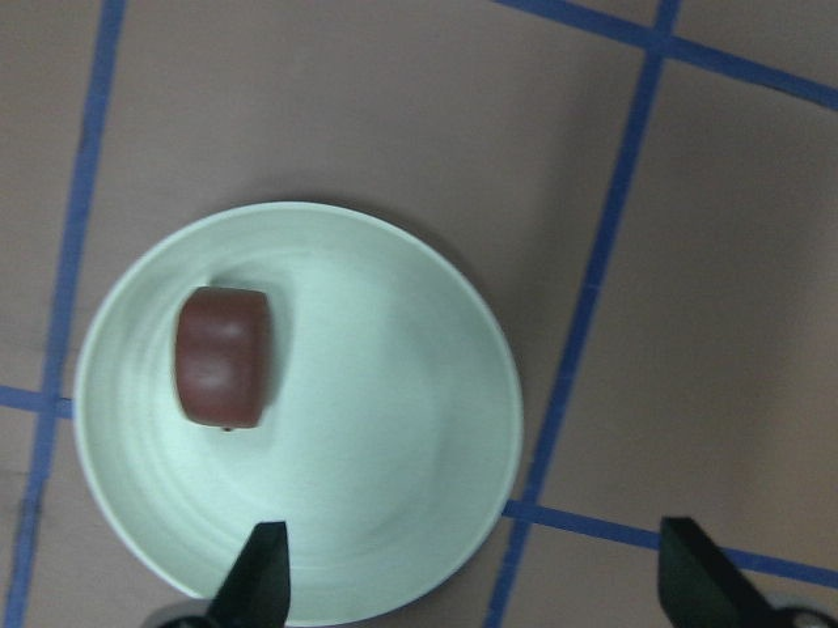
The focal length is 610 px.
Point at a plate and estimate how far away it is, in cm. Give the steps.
Pixel: (382, 450)
Edges: (83, 347), (513, 475)
Span in pixels = √((513 - 83)² + (475 - 347)²) = 449 px
Real span ≈ 20.0 cm
Depth = focal length · real span / span in pixels = 610 · 20.0 / 449 = 27.2 cm
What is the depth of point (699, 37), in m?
0.285
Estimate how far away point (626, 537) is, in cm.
32.1
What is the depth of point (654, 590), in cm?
32.7
